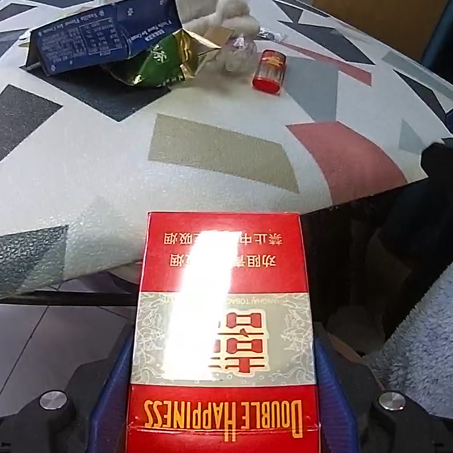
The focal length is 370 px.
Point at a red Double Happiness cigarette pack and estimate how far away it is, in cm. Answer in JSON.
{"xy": [224, 365], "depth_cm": 10.1}
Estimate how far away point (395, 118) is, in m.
0.31
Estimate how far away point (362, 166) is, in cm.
24.1
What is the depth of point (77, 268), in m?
0.15
